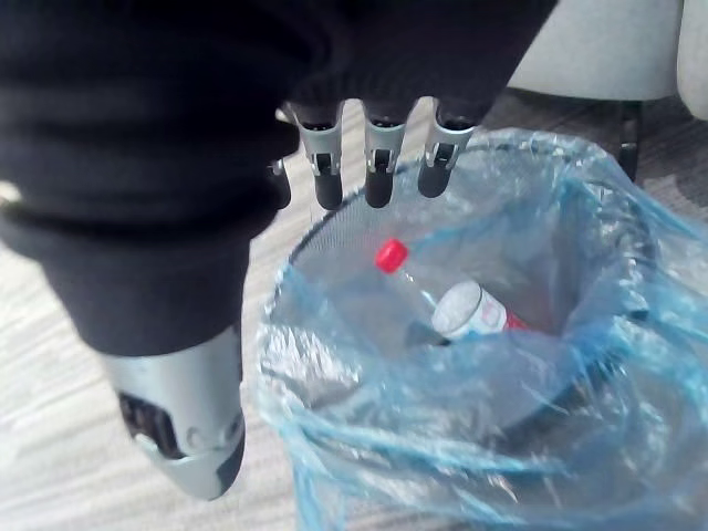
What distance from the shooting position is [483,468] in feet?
0.465

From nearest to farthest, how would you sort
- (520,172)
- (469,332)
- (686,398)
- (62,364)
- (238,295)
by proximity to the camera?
(238,295) → (686,398) → (520,172) → (469,332) → (62,364)

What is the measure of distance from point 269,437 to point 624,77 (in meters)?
0.623

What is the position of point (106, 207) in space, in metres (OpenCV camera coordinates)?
(-0.034, -0.010, 0.048)

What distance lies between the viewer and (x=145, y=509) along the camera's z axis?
20.74 inches

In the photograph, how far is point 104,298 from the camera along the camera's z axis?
0.216 ft

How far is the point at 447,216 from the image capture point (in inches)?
10.51

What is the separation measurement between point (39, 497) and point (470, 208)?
96.9 centimetres

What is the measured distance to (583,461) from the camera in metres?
0.140

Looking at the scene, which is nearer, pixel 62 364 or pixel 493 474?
pixel 493 474

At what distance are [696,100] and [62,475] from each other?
1.144 metres

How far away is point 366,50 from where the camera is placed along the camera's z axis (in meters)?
0.055

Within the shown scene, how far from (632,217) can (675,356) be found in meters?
0.066

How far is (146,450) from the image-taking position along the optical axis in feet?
0.302

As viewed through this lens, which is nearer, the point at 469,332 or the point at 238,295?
the point at 238,295

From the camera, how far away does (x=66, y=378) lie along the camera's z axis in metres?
0.868

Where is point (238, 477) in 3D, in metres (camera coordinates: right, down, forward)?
(-0.154, 0.289, 0.477)

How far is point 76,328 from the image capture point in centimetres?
7.5

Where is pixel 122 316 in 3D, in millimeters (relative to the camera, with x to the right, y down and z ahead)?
(-46, 9, 70)

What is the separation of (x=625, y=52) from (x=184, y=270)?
0.458 meters

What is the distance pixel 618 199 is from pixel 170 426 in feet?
0.705

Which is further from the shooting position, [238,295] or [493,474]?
[493,474]

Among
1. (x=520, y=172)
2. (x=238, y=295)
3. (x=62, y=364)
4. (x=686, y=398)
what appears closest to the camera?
(x=238, y=295)
